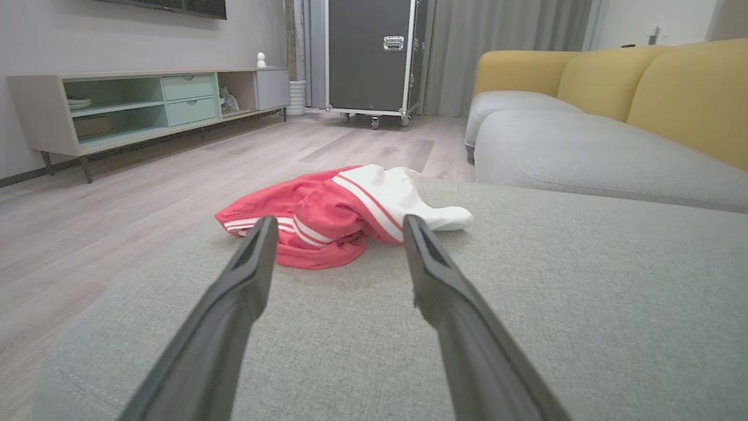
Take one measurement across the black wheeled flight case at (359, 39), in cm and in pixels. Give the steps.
Actual size ≈ 74.6 cm
Edges: (325, 40), (417, 39)
Size in the image = √((417 − 325)² + (40 − 39)²) = 92 px
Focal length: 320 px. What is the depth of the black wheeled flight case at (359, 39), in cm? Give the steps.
Depth = focal length × actual size ÷ size in the image = 320 × 74.6 ÷ 92 = 259.5 cm
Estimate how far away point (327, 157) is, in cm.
198.9
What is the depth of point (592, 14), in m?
2.804
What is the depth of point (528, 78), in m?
2.495
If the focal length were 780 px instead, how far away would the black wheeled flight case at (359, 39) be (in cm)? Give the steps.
Depth = focal length × actual size ÷ size in the image = 780 × 74.6 ÷ 92 = 632.5 cm
